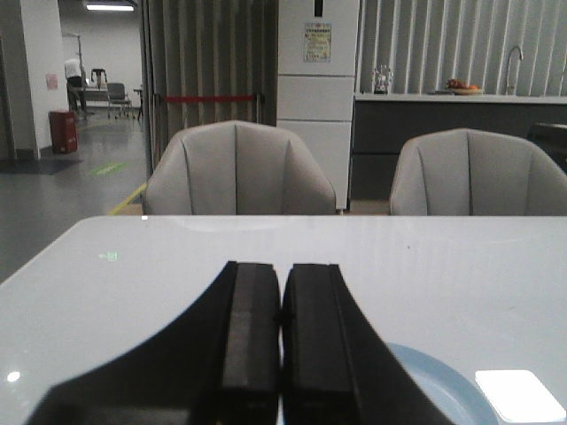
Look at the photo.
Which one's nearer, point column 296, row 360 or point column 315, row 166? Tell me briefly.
Point column 296, row 360, I think.
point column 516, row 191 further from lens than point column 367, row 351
Yes.
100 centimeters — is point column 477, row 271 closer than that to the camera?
Yes.
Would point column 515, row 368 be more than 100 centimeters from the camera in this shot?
No.
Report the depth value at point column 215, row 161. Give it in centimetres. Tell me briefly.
I'd estimate 117.3 centimeters.
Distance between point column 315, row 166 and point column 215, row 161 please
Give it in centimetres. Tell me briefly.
Looks like 27.0 centimeters.
